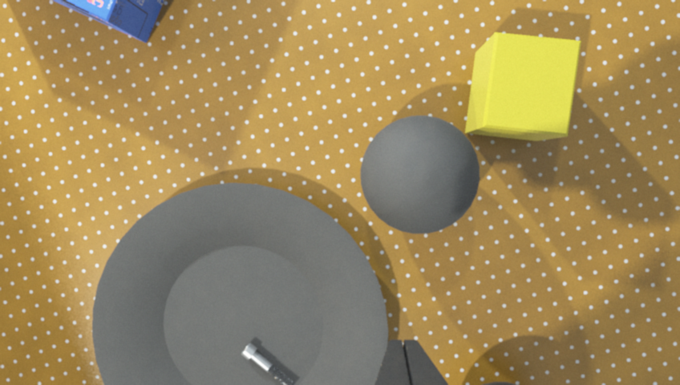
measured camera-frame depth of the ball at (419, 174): 203 mm
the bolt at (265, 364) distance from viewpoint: 260 mm
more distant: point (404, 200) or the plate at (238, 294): the plate at (238, 294)
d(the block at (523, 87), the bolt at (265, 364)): 191 mm
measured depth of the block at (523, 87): 214 mm
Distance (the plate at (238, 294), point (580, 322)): 187 mm
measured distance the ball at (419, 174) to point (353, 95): 77 mm
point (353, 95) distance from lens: 259 mm
